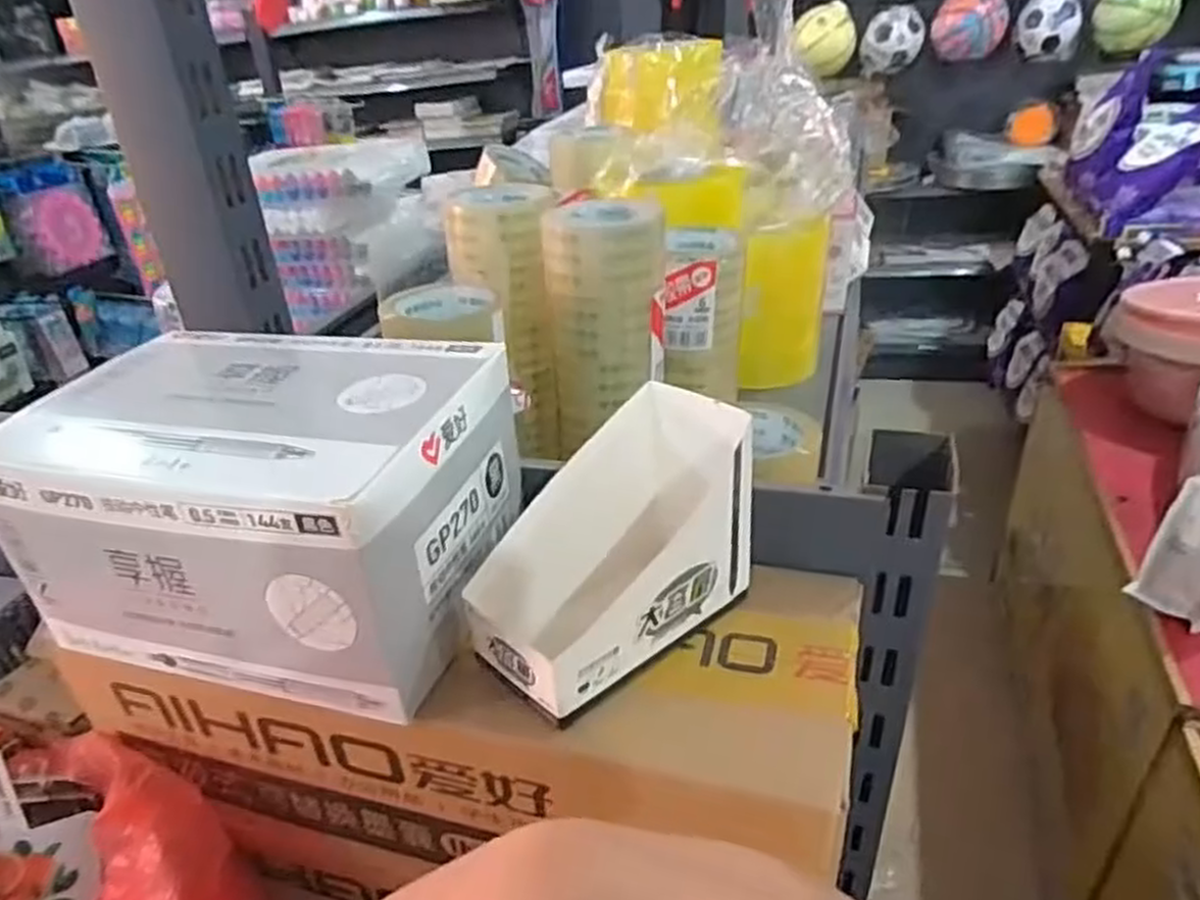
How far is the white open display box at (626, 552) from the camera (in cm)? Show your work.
Edges: (750, 417), (495, 674)
True span ≈ 16.7 cm
Apparent span = sqrt((750 - 495)^2 + (674 - 417)^2) = 362 px
Focal length ≈ 810 px
Depth = focal length * true span / apparent span = 810 * 16.7 / 362 = 37.4 cm
